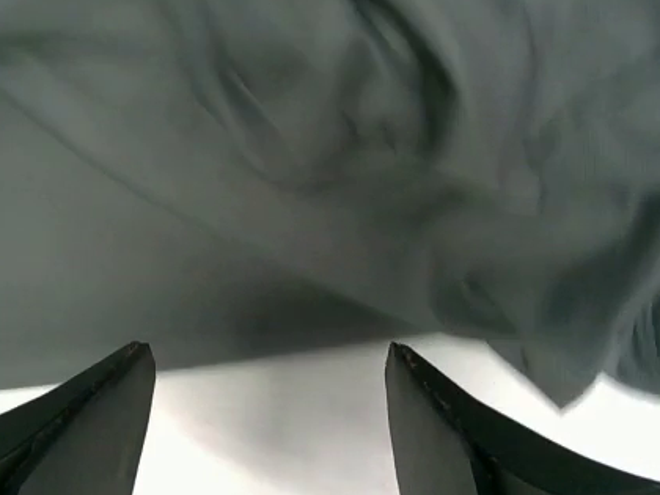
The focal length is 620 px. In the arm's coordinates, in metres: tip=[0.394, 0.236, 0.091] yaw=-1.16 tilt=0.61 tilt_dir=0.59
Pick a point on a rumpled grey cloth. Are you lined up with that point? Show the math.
Rumpled grey cloth: at (264, 140)
Where the gripper would land, going straight down: (303, 275)
Error right in the image ≈ -0.014 m
Error up in the image ≈ 0.048 m
Image right, in the arm's axes = (cos(yaw), sin(yaw)) = (cos(-1.16), sin(-1.16)) = (0.399, -0.917)
Image up, in the arm's axes = (-sin(yaw), cos(yaw)) = (0.917, 0.399)
Move = error right · image right + error up · image up = -0.014 · (0.399, -0.917) + 0.048 · (0.917, 0.399) = (0.038, 0.032) m
Goal = tip + move = (0.394, 0.236) + (0.038, 0.032) = (0.432, 0.268) m
Distance to move = √(0.038² + 0.032²) = 0.050 m
Lined up (within 0.02 m)? 0.050 ≥ 0.02, so no
